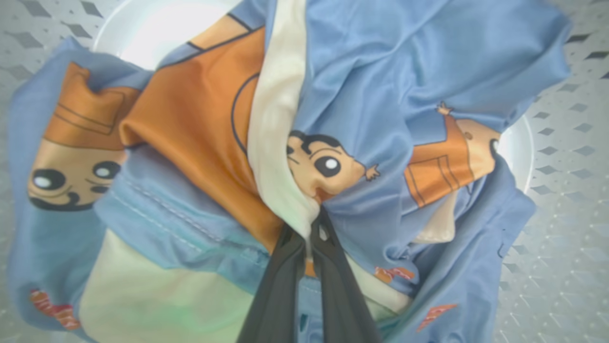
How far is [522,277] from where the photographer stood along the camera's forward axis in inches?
4.33

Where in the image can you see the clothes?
(380, 71)

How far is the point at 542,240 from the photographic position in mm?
104

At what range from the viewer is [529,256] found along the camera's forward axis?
10.8cm
